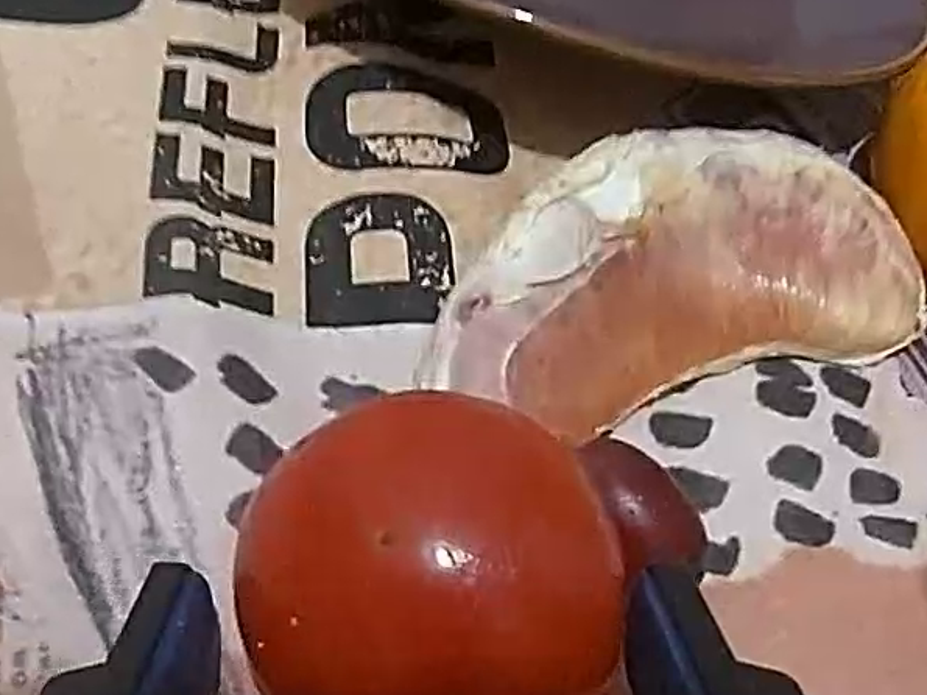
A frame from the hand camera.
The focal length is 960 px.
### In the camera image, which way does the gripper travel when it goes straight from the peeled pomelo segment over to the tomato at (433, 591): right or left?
left

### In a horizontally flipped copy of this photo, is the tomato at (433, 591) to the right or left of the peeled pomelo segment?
right

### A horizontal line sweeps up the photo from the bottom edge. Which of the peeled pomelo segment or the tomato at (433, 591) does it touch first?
the tomato

